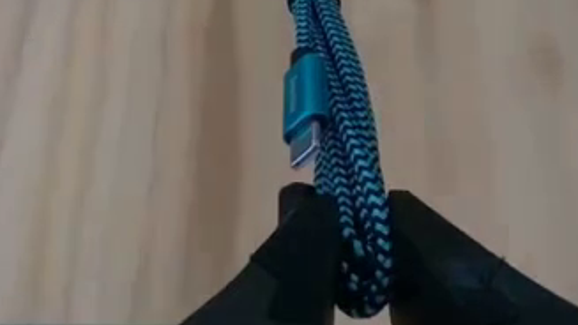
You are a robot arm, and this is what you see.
From the camera, how far is the surface at (462, 264)? [cm]
Answer: Looks like 7.5 cm.
Is it the surface at (202, 179) or the surface at (359, 292) that's closer to the camera?
Answer: The surface at (359, 292) is the nearer one.
Let me know the depth of the surface at (30, 202). [cm]
Answer: Maybe 33.1 cm.
